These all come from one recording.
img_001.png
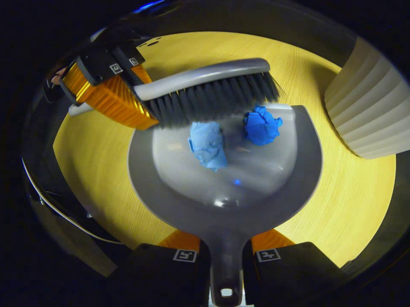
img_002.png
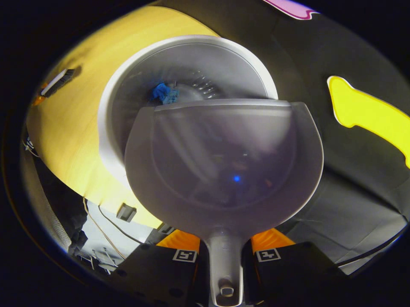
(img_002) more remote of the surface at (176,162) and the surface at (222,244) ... surface at (176,162)
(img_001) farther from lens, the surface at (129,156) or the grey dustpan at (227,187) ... grey dustpan at (227,187)
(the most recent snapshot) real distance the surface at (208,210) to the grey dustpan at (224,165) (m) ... 0.06
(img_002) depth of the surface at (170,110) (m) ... 0.16
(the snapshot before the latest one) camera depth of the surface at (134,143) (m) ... 0.14
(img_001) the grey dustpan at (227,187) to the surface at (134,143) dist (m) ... 0.12
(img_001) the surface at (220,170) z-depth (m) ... 0.16
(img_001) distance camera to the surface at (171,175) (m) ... 0.16
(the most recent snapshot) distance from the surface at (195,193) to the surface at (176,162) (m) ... 0.05
